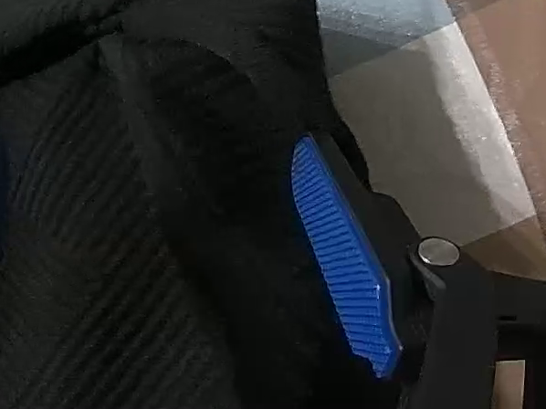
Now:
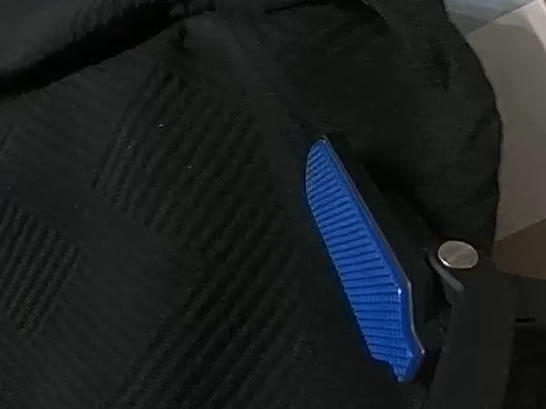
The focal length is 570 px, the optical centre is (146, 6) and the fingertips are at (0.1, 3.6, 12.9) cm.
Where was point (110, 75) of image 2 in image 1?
[32, 90]
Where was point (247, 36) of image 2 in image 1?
[150, 58]
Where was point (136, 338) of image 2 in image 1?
[44, 339]
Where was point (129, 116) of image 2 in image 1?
[43, 132]
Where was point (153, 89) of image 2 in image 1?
[66, 106]
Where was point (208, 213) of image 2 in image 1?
[107, 228]
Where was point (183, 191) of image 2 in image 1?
[86, 205]
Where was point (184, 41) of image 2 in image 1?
[99, 60]
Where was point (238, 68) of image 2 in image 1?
[136, 93]
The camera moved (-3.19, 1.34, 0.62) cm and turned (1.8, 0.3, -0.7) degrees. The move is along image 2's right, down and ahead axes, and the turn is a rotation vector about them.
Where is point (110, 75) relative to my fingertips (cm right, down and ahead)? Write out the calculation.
In image 1: (32, 90)
Lens distortion: small
With the camera's turn undone = (32, 90) rotated by (-1.8, -0.3, 0.7) degrees = (27, 107)
Parallax in x = 27 - 110 = -83 px
Pixels from centre = 27 - 146 = -119 px
Depth = (focal length * move right - pixels from centre * move ahead) / parallax = (570 * (-3.19) - (-119) * 0.62) / (-83) = (-1818.3 - (-73.78)) / (-83) = -1744.52 / (-83) = 21.0 cm
Right of the camera = (x - centre x) * depth / focal length = (110 - 146) * 21.0 / 570 = -1.3 cm
Down from the camera = (y - centre y) * depth / focal length = (75 - 6) * 21.0 / 570 = 2.5 cm
From the fingertips = (right, down, depth) - fingertips = (-1.3, 2.5, 21.0) - (0.1, 3.6, 12.9) = (-1.4, -1.1, 8.1) cm
Between the fingers? no
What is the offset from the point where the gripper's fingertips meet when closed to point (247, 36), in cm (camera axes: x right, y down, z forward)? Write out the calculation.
In image 1: (150, 58)
Lens distortion: small
With the camera's turn undone = (150, 58) rotated by (-1.8, -0.3, 0.7) degrees = (146, 76)
Parallax in x = 146 - 247 = -101 px
Pixels from centre = 146 - 146 = 0 px
Depth = (focal length * move right - pixels from centre * move ahead) / parallax = (570 * (-3.19) - 0 * 0.62) / (-101) = (-1818.3 - 0) / (-101) = -1818.3 / (-101) = 18.0 cm
Right of the camera = (x - centre x) * depth / focal length = (247 - 146) * 18.0 / 570 = 3.2 cm
Down from the camera = (y - centre y) * depth / focal length = (36 - 6) * 18.0 / 570 = 0.9 cm
From the fingertips = (right, down, depth) - fingertips = (3.2, 0.9, 18.0) - (0.1, 3.6, 12.9) = (3.1, -2.7, 5.1) cm
Between the fingers? no
